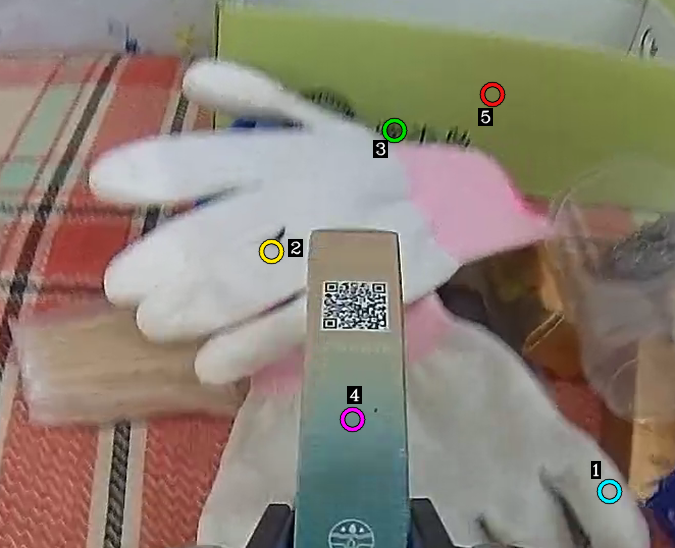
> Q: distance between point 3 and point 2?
0.121 m
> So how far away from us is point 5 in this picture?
0.339 m
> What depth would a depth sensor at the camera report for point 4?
0.146 m
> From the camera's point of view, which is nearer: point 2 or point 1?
point 1
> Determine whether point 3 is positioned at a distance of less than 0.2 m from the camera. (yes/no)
no
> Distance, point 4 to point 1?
0.107 m
